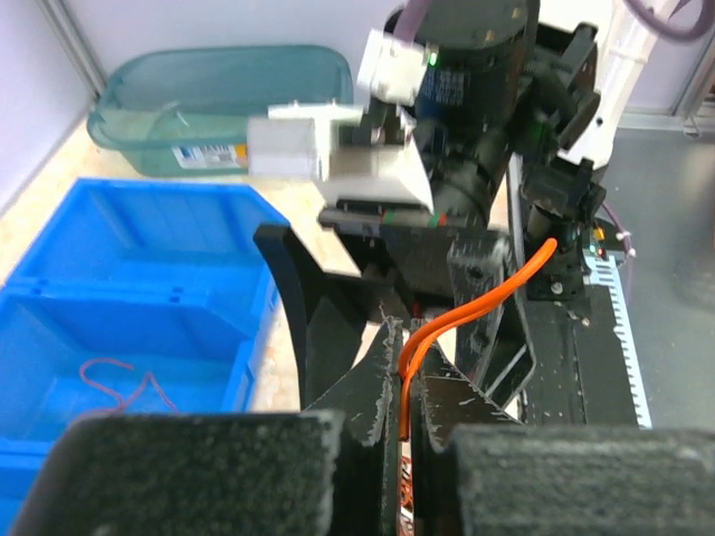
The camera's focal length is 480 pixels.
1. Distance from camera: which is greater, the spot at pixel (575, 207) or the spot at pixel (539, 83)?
the spot at pixel (575, 207)
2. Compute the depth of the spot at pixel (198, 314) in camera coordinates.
about 47.6 centimeters
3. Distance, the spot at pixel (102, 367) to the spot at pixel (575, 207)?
about 54.5 centimeters
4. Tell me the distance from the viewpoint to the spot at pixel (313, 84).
about 81.6 centimeters
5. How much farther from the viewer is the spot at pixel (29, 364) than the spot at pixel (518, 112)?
about 23.4 centimeters
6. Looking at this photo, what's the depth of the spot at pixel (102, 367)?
about 55.5 centimeters
